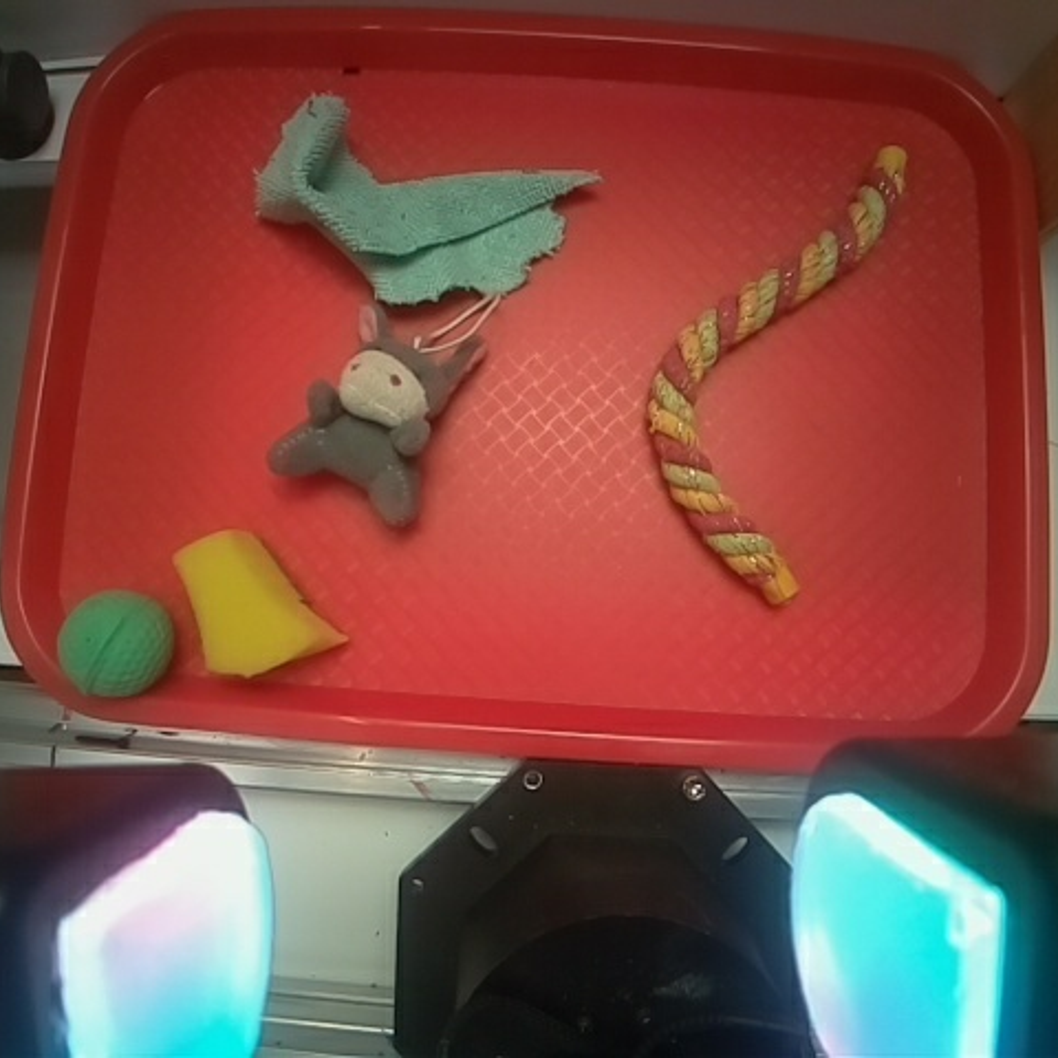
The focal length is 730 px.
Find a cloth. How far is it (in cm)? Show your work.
Position in the image: (435, 236)
Edges: (262, 170), (543, 254)
Span in the image = sqrt((543 - 262)^2 + (254 - 170)^2) = 293 px
True span: about 11.6 cm
Distance from the camera = focal length * true span / span in the image = 730 * 11.6 / 293 = 28.9 cm
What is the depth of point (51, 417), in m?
0.291
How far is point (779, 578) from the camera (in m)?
0.276
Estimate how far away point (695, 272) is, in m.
0.299
